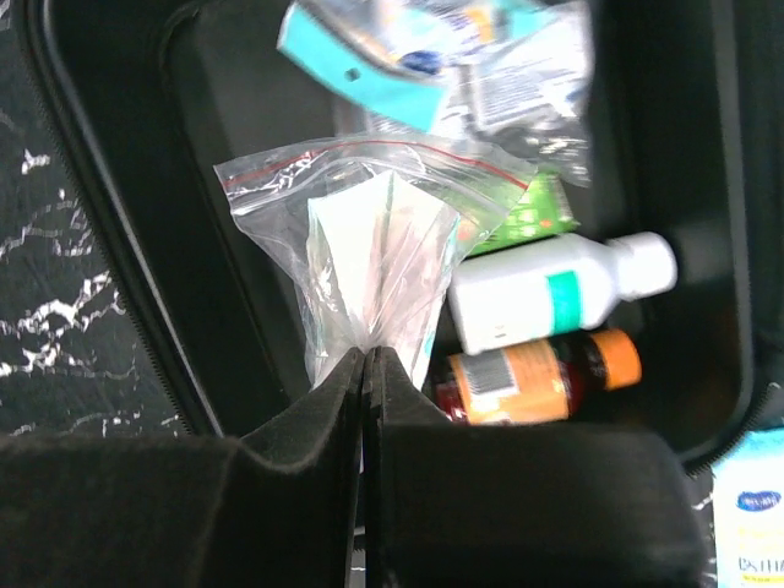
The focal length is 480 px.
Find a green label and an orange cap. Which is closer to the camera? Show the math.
Green label: pixel (565, 287), depth ≈ 21.2 cm
Orange cap: pixel (616, 348), depth ≈ 23.5 cm
Comparison: 21.2 < 23.5
Closer to the camera: green label
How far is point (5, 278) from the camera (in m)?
0.266
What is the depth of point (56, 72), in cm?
15.7
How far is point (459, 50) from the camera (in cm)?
18.2
